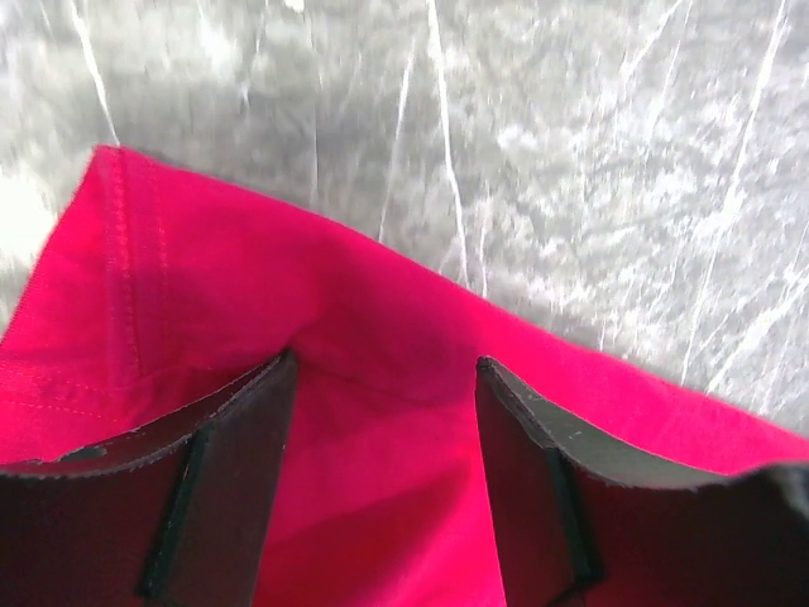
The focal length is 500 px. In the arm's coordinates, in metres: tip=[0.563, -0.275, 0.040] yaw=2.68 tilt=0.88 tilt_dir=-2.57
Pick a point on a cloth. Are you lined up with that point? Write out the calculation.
Cloth: at (175, 278)
Going straight down, the gripper lands at: (361, 354)
Gap right in the image: about -0.054 m
Gap up in the image: about 0.027 m
Image right, in the arm's axes = (cos(yaw), sin(yaw)) = (cos(2.68), sin(2.68)) = (-0.895, 0.445)
Image up, in the arm's axes = (-sin(yaw), cos(yaw)) = (-0.445, -0.895)
Move = gap right * image right + gap up * image up = -0.054 * (-0.895, 0.445) + 0.027 * (-0.445, -0.895) = (0.036, -0.048) m
New position = tip + move = (0.563, -0.275) + (0.036, -0.048) = (0.599, -0.323) m
Length of the move = sqrt(0.036^2 + (-0.048)^2) = 0.060 m
Lined up (within 0.02 m)? 0.060 >= 0.02, so no
